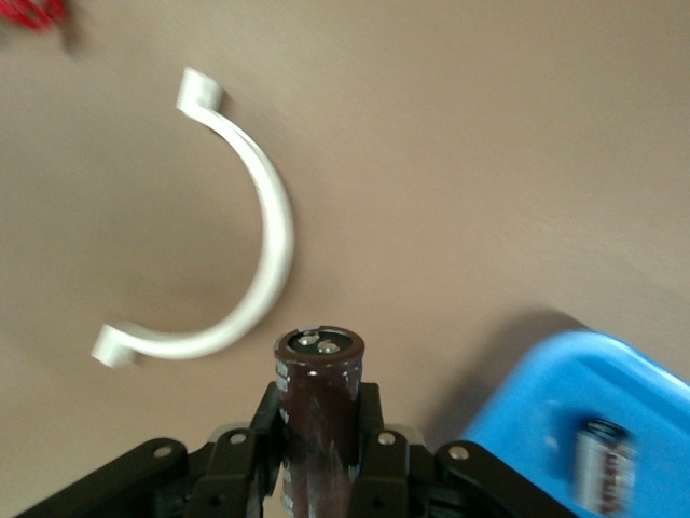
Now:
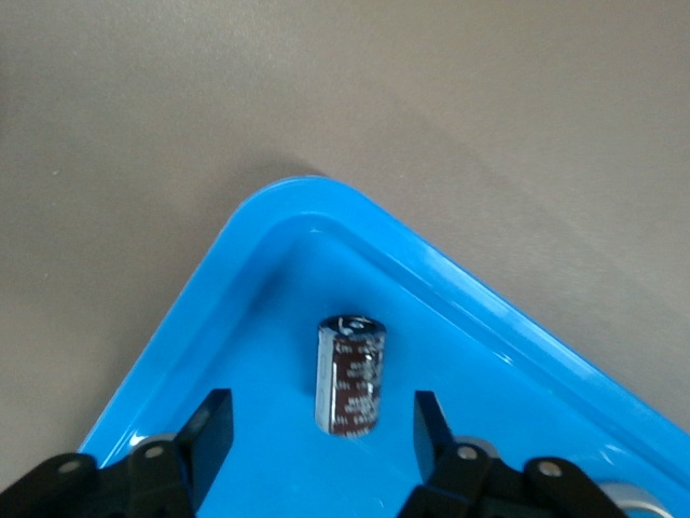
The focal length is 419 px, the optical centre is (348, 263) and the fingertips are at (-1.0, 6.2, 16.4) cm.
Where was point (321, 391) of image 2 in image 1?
[582, 478]
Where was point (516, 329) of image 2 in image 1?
out of view
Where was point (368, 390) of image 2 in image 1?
[621, 480]
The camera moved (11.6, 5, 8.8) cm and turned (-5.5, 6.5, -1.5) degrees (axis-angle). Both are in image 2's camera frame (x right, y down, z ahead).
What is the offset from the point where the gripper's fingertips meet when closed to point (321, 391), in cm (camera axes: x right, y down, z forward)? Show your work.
Match in image 1: (582, 478)
Lens distortion: small
Corrected for the turn = (582, 478) rotated by (5.5, -6.5, 1.5) degrees = (510, 425)
Parallax in x = 510 - 321 = 189 px
Pixels from centre = 510 - 348 = 162 px
Depth = (focal length · move right - pixels from centre · move ahead) / parallax = (419 · 11.6 - 162 · 8.8) / 189 = (4860.4 - 1425.6) / 189 = 3434.8 / 189 = 18.2 cm
Right of the camera = (x - centre x) · depth / focal length = (321 - 348) · 18.2 / 419 = -1.2 cm
Down from the camera = (y - centre y) · depth / focal length = (391 - 263) · 18.2 / 419 = 5.6 cm
From the fingertips = (right, down, depth) - fingertips = (-1.2, 5.6, 18.2) - (-1.0, 6.2, 16.4) = (-0.2, -0.6, 1.8) cm
Would closing now pinch that exact spot? no
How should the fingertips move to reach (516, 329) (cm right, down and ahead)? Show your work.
Match in image 1: out of view, so can't triangulate
Depth ≈ 16.8 cm
Right of the camera = (x - centre x) · depth / focal length = (516 - 348) · 16.8 / 419 = 6.7 cm
Down from the camera = (y - centre y) · depth / focal length = (329 - 263) · 16.8 / 419 = 2.6 cm
From the fingertips = (right, down, depth) - fingertips = (6.7, 2.6, 16.8) - (-1.0, 6.2, 16.4) = (7.7, -3.6, 0.4) cm
Would closing now pinch that exact spot? no
